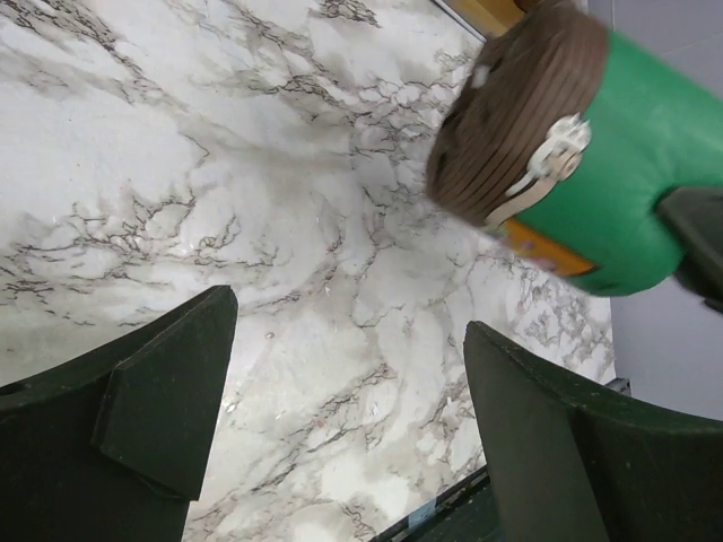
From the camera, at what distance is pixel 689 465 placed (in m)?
0.056

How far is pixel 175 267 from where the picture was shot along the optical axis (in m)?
0.217

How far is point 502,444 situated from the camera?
11.6cm

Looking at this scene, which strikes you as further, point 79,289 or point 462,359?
point 462,359

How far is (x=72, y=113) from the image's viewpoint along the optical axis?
0.188 m

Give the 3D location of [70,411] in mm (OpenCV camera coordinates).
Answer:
(-45, 21, 67)

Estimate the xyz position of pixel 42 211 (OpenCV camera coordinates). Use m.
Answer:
(-0.132, -0.026, 0.179)

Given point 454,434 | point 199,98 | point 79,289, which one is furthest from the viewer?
point 454,434

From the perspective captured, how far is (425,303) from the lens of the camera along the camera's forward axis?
363 mm

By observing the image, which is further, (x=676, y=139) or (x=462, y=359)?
(x=462, y=359)

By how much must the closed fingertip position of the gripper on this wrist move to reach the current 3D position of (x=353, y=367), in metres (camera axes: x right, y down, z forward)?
(-0.001, 0.043, 0.151)

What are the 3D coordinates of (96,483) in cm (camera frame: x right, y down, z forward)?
(-3.9, 3.0, 6.4)

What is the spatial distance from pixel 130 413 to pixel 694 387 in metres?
0.837

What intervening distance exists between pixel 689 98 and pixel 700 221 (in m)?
0.055

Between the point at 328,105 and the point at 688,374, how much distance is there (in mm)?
713

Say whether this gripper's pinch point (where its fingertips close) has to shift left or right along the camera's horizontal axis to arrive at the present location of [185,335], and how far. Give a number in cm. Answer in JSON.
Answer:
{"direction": "left", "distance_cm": 3.9}

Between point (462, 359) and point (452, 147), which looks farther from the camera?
point (462, 359)

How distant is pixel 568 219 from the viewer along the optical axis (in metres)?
0.201

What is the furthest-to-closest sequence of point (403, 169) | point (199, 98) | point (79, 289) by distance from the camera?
point (403, 169), point (199, 98), point (79, 289)

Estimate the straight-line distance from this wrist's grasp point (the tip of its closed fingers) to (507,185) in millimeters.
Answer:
102

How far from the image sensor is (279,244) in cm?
26.2

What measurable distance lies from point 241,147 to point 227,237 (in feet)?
0.172

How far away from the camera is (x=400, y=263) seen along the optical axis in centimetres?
34.3

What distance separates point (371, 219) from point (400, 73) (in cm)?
13.0

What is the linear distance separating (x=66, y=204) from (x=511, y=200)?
0.193 meters

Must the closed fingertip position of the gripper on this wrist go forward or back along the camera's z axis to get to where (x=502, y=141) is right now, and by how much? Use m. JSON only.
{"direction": "forward", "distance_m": 0.038}

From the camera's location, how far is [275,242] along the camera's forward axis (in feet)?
0.855
